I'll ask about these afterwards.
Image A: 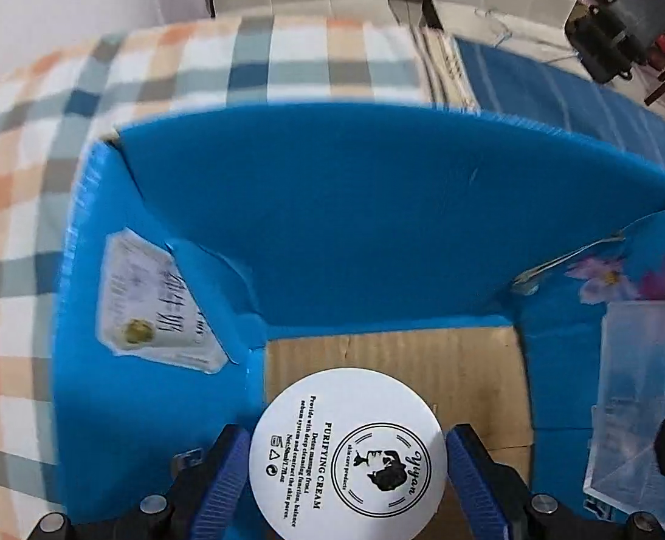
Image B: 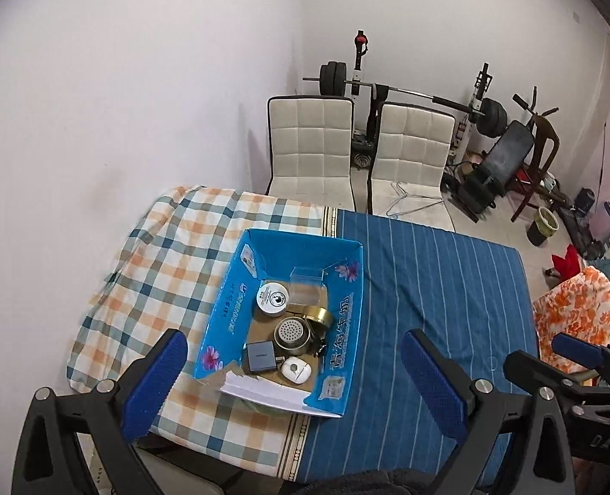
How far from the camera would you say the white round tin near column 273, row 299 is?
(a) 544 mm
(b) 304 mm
a
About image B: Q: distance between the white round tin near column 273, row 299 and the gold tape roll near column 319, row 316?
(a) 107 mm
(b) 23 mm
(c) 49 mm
a
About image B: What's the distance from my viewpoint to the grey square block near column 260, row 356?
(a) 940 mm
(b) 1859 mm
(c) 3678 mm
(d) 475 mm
d
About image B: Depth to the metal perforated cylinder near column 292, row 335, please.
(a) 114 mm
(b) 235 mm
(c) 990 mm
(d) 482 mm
d
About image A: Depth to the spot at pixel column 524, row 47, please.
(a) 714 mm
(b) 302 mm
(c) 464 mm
a
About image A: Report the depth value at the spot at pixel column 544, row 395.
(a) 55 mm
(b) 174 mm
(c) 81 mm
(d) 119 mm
b
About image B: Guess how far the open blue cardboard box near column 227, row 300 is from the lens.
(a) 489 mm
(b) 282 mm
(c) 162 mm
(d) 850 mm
a
